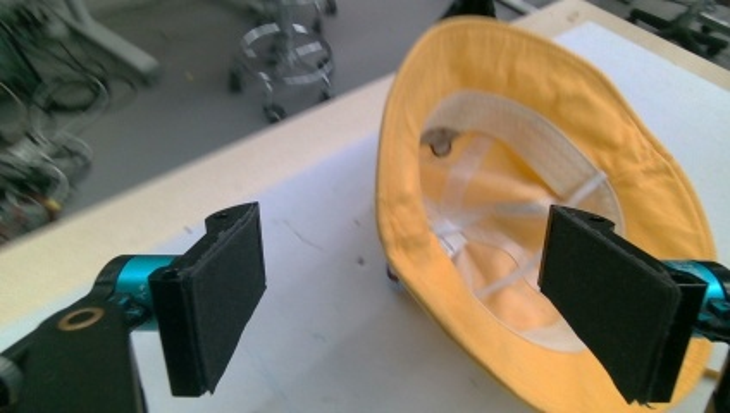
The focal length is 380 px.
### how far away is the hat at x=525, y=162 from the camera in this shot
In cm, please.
26.9cm

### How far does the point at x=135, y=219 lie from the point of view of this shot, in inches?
11.1in

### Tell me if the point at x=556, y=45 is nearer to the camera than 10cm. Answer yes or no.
No

